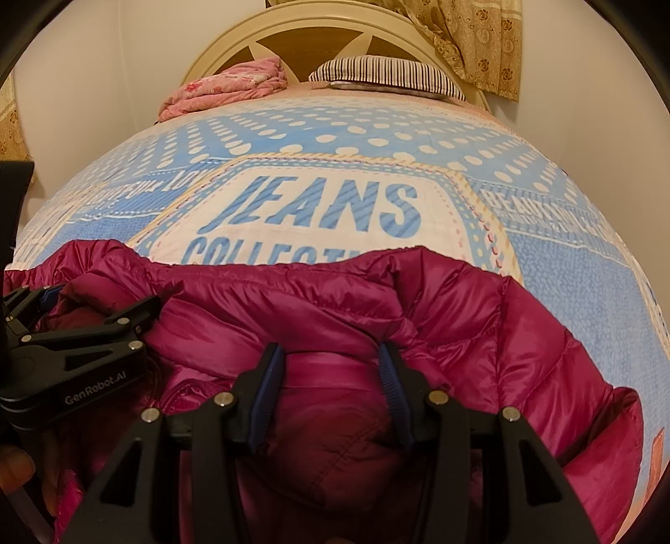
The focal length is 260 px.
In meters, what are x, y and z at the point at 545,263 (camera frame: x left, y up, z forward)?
(-0.181, 0.018, 0.155)

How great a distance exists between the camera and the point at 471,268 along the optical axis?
12.0cm

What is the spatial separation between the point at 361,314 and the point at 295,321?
0.030 m

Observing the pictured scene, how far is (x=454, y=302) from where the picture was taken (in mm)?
110

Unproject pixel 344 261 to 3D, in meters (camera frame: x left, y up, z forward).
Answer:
(-0.009, 0.012, 0.129)

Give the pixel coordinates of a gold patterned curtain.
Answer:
(473, 46)

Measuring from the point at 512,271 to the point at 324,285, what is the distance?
0.139m

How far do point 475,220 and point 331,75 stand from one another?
100.8cm

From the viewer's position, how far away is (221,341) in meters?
0.115

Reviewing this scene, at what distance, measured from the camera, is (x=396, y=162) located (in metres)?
0.269

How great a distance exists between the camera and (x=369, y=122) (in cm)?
39.8

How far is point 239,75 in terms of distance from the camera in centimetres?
76.7

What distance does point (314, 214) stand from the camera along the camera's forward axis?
0.195 meters

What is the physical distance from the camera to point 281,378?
0.103 metres

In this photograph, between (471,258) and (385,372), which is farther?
(471,258)

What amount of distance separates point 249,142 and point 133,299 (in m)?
0.299

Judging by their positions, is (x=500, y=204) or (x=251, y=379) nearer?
(x=251, y=379)

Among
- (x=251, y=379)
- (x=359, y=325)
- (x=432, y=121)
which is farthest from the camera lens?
(x=432, y=121)
